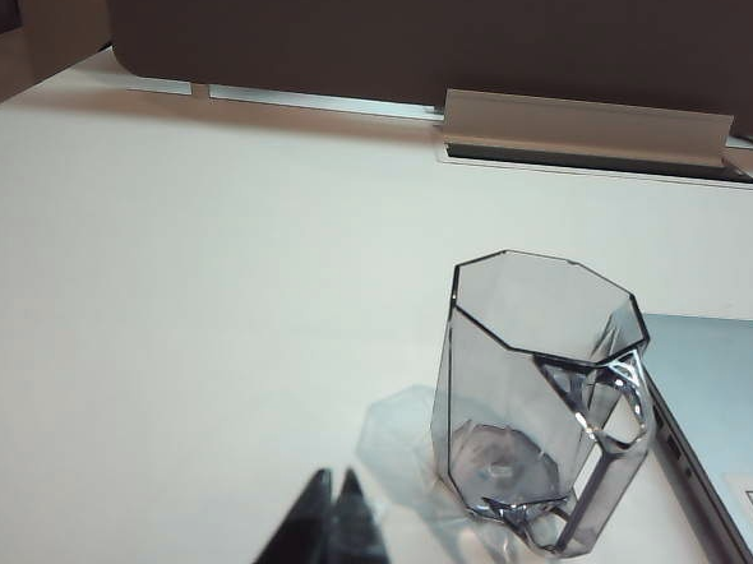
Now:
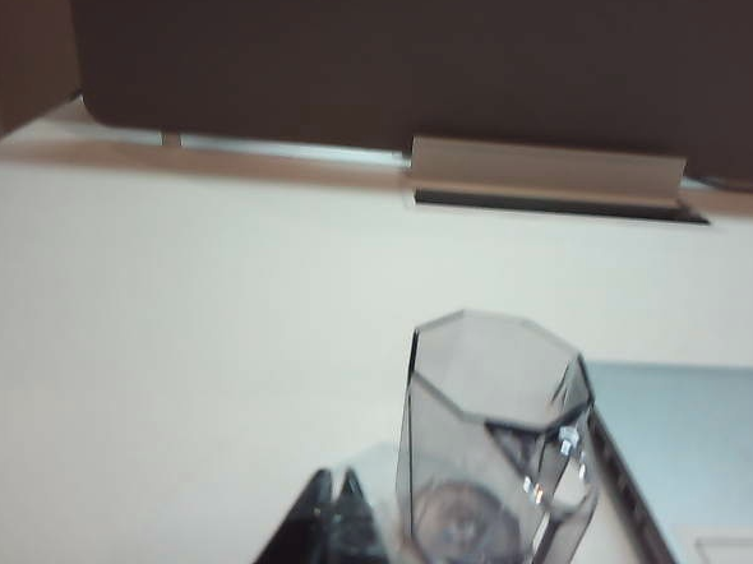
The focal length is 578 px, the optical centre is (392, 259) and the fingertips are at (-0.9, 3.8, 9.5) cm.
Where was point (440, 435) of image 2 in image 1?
[481, 374]
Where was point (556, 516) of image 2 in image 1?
[609, 450]
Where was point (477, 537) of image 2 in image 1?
[515, 478]
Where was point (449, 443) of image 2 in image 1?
[490, 382]
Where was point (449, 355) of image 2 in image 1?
[492, 292]
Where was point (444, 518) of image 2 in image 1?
[481, 459]
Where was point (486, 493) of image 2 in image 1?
[526, 435]
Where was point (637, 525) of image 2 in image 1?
[682, 473]
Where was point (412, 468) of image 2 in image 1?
[451, 406]
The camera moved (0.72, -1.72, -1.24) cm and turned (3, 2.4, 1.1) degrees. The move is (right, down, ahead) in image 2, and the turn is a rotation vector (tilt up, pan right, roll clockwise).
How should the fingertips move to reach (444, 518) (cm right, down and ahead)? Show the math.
Match in image 1: (481, 459)
Lens distortion: small
Without the rotation = (481, 459) rotated by (-3, -2.4, -1.1) degrees = (462, 491)
Shift in y = 491 - 518 = -27 px
Pixels from centre = 491 - 259 = 232 px
Depth = (focal length * move down - pixels from centre * move ahead) / shift = (578 * (-1.72) - 232 * (-1.24)) / (-27) = (-994.16 - (-287.68)) / (-27) = -706.48 / (-27) = 26.2 cm
Right of the camera = (x - centre x) * depth / focal length = (444 - 392) * 26.2 / 578 = 2.4 cm
Down from the camera = (y - centre y) * depth / focal length = (518 - 259) * 26.2 / 578 = 11.7 cm
Offset = (right, down, depth) - fingertips = (2.4, 11.7, 26.2) - (-0.9, 3.8, 9.5) = (3.3, 7.9, 16.7) cm
If I closed now, would that point be between the fingertips? no
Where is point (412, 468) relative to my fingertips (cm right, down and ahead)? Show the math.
Match in image 1: (451, 406)
Lens distortion: small
Without the rotation = (451, 406) rotated by (-3, -2.4, -1.1) degrees = (430, 437)
Shift in y = 437 - 468 = -31 px
Pixels from centre = 437 - 259 = 178 px
Depth = (focal length * move down - pixels from centre * move ahead) / shift = (578 * (-1.72) - 178 * (-1.24)) / (-31) = (-994.16 - (-220.72)) / (-31) = -773.44 / (-31) = 24.9 cm
Right of the camera = (x - centre x) * depth / focal length = (412 - 392) * 24.9 / 578 = 0.9 cm
Down from the camera = (y - centre y) * depth / focal length = (468 - 259) * 24.9 / 578 = 9.0 cm
Offset = (right, down, depth) - fingertips = (0.9, 9.0, 24.9) - (-0.9, 3.8, 9.5) = (1.8, 5.2, 15.4) cm
If I closed now, would that point be between the fingertips? no
